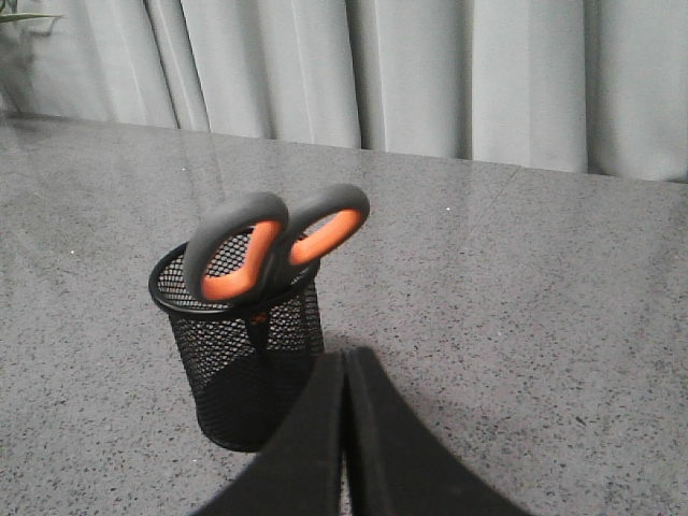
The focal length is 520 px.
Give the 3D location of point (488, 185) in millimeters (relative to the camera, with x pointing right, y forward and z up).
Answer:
(153, 574, 67)

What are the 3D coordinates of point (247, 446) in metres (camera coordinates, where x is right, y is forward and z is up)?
(-0.054, 0.287, -0.108)

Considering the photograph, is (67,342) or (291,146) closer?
(67,342)

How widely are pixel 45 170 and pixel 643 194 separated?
746mm

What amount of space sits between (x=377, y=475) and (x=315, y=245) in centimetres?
16.7

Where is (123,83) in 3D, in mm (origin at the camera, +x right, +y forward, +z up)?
(-381, 898, 276)

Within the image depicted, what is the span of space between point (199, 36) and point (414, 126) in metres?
0.346

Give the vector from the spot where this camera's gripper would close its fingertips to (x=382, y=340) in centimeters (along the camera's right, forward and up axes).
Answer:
(2.3, 24.2, -3.2)

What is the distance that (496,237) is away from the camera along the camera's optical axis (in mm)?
473

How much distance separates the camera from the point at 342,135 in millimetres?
727

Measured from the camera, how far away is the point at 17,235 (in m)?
0.554

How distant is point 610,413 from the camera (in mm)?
290

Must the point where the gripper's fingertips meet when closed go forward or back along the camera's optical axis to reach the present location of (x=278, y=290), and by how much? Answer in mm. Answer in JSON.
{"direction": "forward", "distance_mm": 123}

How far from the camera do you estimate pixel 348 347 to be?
1.166 ft

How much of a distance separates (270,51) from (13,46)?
1.988ft

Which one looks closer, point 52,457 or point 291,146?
point 52,457

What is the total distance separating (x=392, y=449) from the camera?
0.075 metres

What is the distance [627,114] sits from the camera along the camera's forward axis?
1.897 feet

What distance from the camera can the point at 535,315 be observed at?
37.0 cm

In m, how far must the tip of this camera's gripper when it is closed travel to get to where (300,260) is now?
0.118

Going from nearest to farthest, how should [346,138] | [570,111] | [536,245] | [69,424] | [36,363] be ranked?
[69,424], [36,363], [536,245], [570,111], [346,138]

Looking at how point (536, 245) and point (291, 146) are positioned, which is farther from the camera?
point (291, 146)

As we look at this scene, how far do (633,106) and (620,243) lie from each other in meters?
0.208

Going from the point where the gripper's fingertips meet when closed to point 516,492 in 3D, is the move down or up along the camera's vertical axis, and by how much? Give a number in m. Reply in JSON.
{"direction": "down", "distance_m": 0.086}

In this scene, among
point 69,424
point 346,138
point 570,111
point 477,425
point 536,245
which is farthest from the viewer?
point 346,138

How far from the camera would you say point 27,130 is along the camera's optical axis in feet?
3.123

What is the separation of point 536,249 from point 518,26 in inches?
10.10
